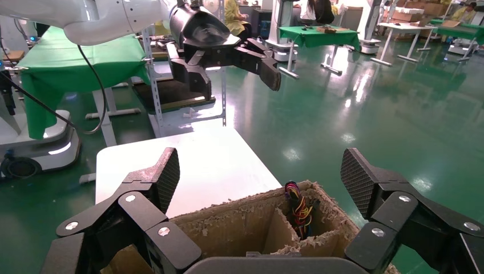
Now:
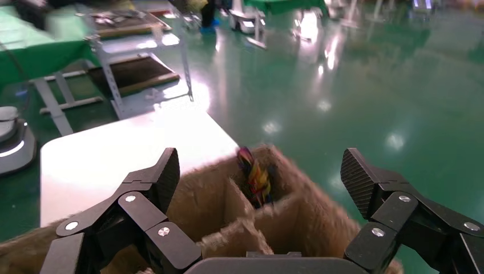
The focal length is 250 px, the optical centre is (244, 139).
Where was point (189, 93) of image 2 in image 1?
[222, 116]
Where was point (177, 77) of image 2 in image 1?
[213, 99]
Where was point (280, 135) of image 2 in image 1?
[304, 163]
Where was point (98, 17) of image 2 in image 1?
[151, 39]
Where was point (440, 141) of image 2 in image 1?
[472, 190]
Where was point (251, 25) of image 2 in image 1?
[284, 55]
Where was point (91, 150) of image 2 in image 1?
[139, 162]
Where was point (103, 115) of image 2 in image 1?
[139, 126]
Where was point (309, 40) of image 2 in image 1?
[340, 73]
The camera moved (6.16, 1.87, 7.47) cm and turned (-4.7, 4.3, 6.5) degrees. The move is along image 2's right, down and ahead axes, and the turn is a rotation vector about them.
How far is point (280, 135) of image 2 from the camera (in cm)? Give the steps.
Match in image 1: (304, 163)
Lens distortion: small
Without the rotation = (304, 163) rotated by (4.7, -4.3, -6.5) degrees = (285, 136)
Shift in x = 285 - 280 = 5 px, too small to triangulate
Depth ≈ 208.6 cm
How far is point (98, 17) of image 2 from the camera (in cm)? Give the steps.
Match in image 1: (151, 39)
Lens distortion: small
Without the rotation = (151, 39) rotated by (4.7, -4.3, -6.5) degrees = (112, 24)
Shift in x = 112 - 98 = 14 px
Pixels from centre = 112 - 244 = -132 px
Depth = (focal length × move right - pixels from centre × move ahead) / shift = (250 × 6.16 - (-132) × 7.47) / 14 = (1540 - (-986.04)) / 14 = 2526.04 / 14 = 180.4 cm
